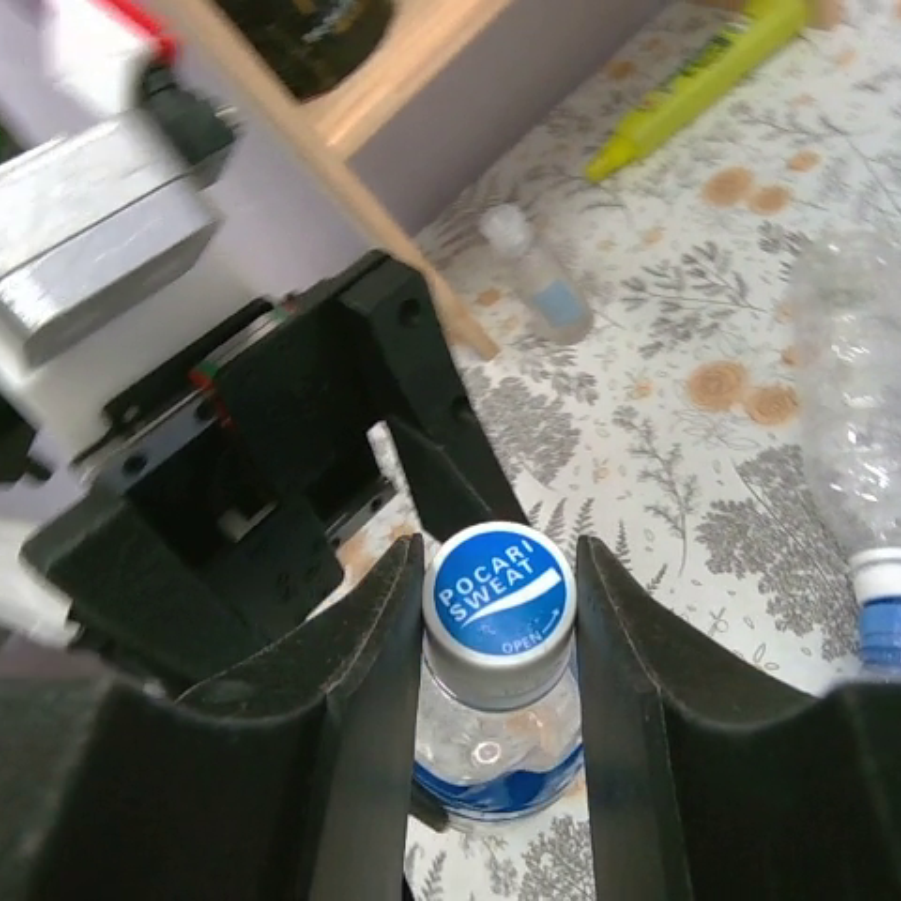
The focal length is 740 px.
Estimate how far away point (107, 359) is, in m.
0.163
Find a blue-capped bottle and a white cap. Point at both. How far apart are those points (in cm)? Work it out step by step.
Blue-capped bottle: pixel (500, 704), depth ~ 13.8 cm
White cap: pixel (888, 573), depth ~ 33.6 cm
Offset across the image ~ 17.5 cm
Depth offset = 33.6 - 13.8 = 19.8 cm
Distance = sqrt(offset across the image**2 + depth offset**2) = sqrt(17.5**2 + 19.8**2) = 26.4 cm
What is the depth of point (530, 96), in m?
0.715
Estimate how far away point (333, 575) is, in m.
0.235
